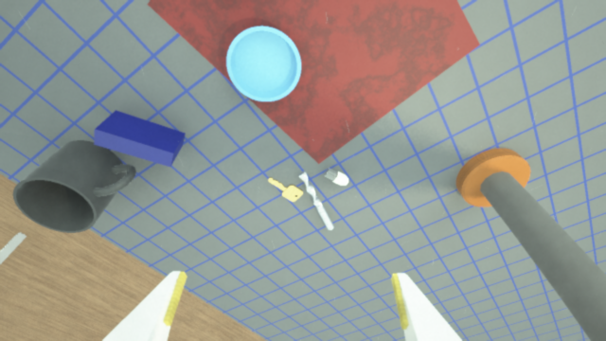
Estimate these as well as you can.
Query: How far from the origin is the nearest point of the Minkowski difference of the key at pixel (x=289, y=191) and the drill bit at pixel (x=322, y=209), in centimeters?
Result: 0.7
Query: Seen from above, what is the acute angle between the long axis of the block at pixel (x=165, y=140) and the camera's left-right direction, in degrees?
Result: 23
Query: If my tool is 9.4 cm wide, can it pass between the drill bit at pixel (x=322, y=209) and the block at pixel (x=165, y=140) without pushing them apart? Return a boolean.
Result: true
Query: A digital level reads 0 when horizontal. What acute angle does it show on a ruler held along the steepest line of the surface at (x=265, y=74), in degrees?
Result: 0
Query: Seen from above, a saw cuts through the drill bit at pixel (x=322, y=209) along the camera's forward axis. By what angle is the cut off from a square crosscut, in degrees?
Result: 67
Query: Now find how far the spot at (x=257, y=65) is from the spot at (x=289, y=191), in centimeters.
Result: 18.1
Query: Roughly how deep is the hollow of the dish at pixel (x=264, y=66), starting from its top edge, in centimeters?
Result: 1.1
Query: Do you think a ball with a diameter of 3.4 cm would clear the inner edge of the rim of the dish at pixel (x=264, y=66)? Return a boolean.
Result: true
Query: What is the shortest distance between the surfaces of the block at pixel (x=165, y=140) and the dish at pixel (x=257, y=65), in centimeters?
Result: 9.7
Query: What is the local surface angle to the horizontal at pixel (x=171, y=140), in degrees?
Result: 90
